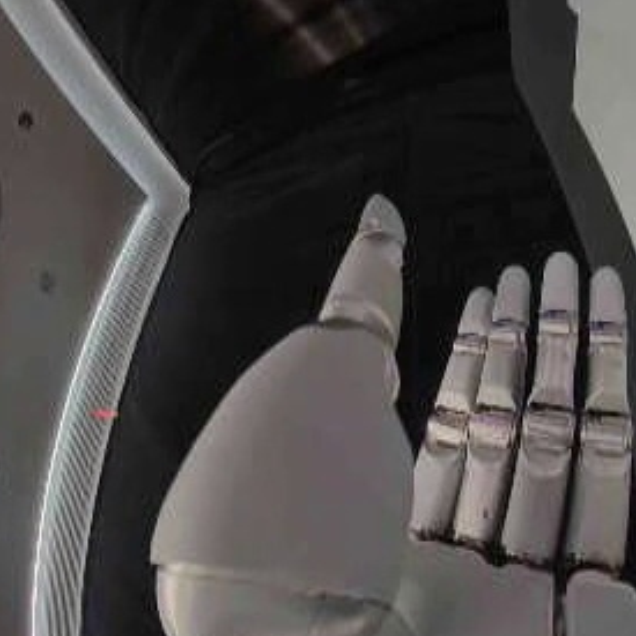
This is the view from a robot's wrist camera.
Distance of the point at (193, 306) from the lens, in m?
1.350 m.
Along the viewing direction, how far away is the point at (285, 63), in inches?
48.7 in.
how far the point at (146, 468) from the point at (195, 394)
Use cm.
37.8 cm.
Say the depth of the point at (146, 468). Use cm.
117.6 cm.
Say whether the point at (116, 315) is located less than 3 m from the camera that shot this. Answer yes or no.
Yes.
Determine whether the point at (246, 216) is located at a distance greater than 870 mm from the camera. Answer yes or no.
Yes.
